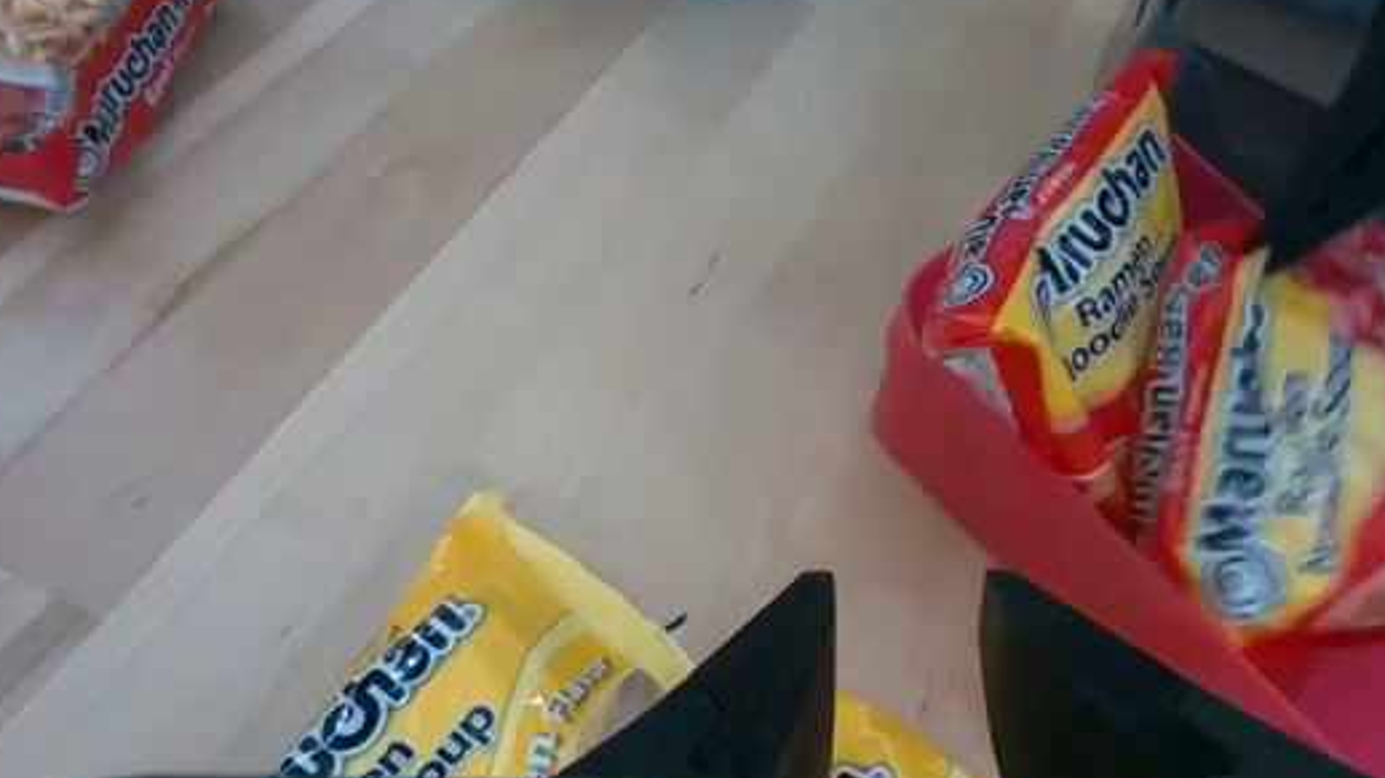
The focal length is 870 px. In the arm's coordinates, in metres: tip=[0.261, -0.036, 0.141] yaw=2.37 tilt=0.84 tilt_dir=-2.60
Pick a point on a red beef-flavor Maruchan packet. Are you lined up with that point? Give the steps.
Red beef-flavor Maruchan packet: pixel (1306, 458)
Going straight down, the gripper lands at: (713, 749)
Offset right in the image ≈ 0.132 m
Offset up in the image ≈ 0.064 m
Image right, in the arm's axes = (cos(yaw), sin(yaw)) = (cos(2.37), sin(2.37)) = (-0.717, 0.697)
Image up, in the arm's axes = (-sin(yaw), cos(yaw)) = (-0.697, -0.717)
Move = offset right · image right + offset up · image up = 0.132 · (-0.717, 0.697) + 0.064 · (-0.697, -0.717) = (-0.139, 0.046) m
Goal = tip + move = (0.261, -0.036) + (-0.139, 0.046) = (0.122, 0.010) m
Distance to move = √((-0.139)² + 0.046²) = 0.146 m
Lined up (within 0.02 m)? 0.146 ≥ 0.02, so no
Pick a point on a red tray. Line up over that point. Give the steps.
Red tray: pixel (1383, 699)
Going straight down, the gripper lands at: (713, 749)
Offset right in the image ≈ 0.195 m
Offset up in the image ≈ 0.016 m
Image right, in the arm's axes = (cos(yaw), sin(yaw)) = (cos(2.37), sin(2.37)) = (-0.717, 0.697)
Image up, in the arm's axes = (-sin(yaw), cos(yaw)) = (-0.697, -0.717)
Move = offset right · image right + offset up · image up = 0.195 · (-0.717, 0.697) + 0.016 · (-0.697, -0.717) = (-0.151, 0.124) m
Goal = tip + move = (0.261, -0.036) + (-0.151, 0.124) = (0.110, 0.088) m
Distance to move = √((-0.151)² + 0.124²) = 0.195 m
Lined up to begin with (within 0.02 m)? 0.195 ≥ 0.02, so no
